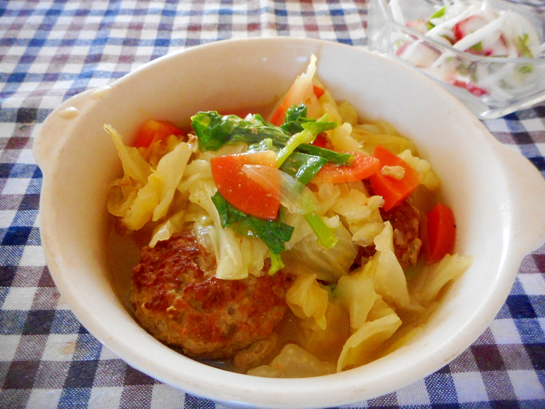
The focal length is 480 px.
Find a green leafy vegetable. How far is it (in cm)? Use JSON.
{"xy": [252, 135], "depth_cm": 19.3}
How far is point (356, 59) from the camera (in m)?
0.221
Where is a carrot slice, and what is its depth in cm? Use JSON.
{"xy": [348, 171], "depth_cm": 18.7}
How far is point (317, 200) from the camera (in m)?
0.182
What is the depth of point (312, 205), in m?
0.175
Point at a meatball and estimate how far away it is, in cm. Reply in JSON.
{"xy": [203, 300], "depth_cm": 16.9}
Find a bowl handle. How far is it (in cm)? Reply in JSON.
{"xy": [59, 128], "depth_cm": 18.0}
